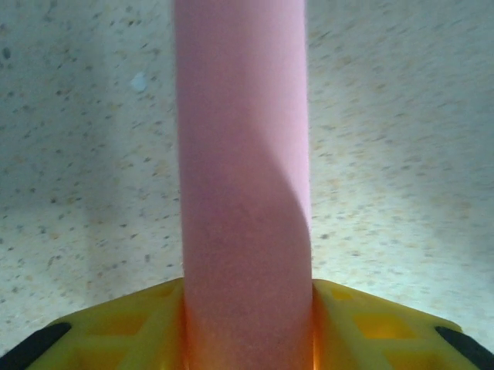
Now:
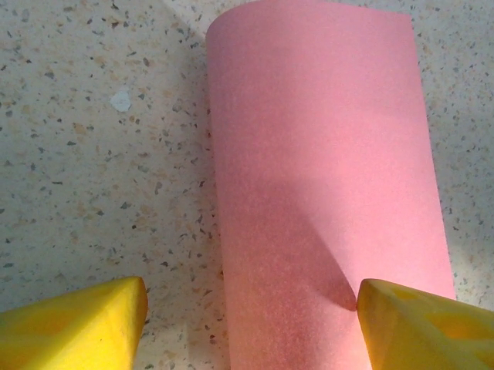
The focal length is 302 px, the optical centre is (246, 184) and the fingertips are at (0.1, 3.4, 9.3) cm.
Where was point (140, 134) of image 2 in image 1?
[154, 107]
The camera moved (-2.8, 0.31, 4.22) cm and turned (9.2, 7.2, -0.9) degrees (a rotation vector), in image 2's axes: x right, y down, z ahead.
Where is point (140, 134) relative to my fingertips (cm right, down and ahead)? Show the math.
Same point in image 1: (154, 107)
Lens distortion: small
Without the rotation = (154, 107) rotated by (-9.2, -7.2, 0.9) degrees = (115, 153)
Shift in x = 115 − 140 = -25 px
Pixels from centre = 115 − 246 = -131 px
Depth = (focal length × move right − pixels from centre × move ahead) ÷ shift = (302 × (-2.8) − (-131) × 4.22) ÷ (-25) = (-845.6 − (-552.82)) ÷ (-25) = -292.78 ÷ (-25) = 11.7 cm
Right of the camera = (x − centre x) × depth ÷ focal length = (140 − 246) × 11.7 ÷ 302 = -4.1 cm
Down from the camera = (y − centre y) × depth ÷ focal length = (134 − 184) × 11.7 ÷ 302 = -1.9 cm
Offset = (right, down, depth) − fingertips = (-4.1, -1.9, 11.7) − (0.1, 3.4, 9.3) = (-4.2, -5.3, 2.4) cm
Would the fingertips close on that exact spot? no
